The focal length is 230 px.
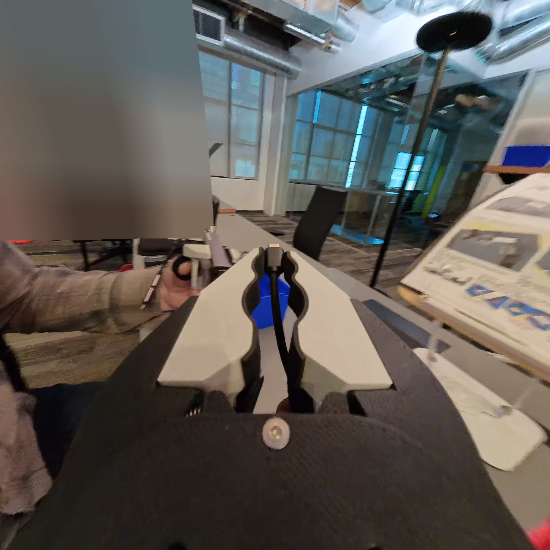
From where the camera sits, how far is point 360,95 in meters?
4.93

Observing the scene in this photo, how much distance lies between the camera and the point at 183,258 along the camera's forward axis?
1.034 feet

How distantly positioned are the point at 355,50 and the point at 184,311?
458.3 centimetres

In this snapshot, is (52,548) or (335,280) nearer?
(52,548)

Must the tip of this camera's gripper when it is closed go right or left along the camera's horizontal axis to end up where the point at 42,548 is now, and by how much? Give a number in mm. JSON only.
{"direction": "left", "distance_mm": 39}

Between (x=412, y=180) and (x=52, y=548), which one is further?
(x=412, y=180)

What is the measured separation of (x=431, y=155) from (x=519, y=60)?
6.008 feet

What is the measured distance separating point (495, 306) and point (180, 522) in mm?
507

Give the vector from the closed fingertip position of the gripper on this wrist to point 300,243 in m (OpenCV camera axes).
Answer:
(0.176, -0.201, 1.439)

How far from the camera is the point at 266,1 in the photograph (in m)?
2.61

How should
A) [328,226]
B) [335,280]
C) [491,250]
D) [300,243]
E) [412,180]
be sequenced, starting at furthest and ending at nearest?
[412,180] > [300,243] > [328,226] > [335,280] > [491,250]

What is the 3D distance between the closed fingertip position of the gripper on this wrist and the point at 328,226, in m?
1.26

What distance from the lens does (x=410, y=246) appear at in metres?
4.37

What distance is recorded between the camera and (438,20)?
1304mm

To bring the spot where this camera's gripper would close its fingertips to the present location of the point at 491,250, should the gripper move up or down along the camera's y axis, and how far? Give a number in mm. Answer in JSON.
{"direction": "up", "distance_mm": 30}

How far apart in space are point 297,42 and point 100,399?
5936 mm

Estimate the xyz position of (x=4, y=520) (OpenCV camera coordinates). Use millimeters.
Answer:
(-256, 231, 218)

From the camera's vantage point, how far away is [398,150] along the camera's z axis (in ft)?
15.51

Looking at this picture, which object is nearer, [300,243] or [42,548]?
[42,548]

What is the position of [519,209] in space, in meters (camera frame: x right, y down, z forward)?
(0.477, -0.128, 0.450)

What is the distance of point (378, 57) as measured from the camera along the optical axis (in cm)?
294.0

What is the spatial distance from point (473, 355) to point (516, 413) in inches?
6.45

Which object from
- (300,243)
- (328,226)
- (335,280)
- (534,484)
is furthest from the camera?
(300,243)

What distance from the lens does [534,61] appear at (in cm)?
268.0

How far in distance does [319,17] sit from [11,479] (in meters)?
4.30

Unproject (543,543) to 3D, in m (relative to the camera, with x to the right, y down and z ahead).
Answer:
(0.239, 0.239, 0.205)

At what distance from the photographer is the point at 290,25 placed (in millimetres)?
3012
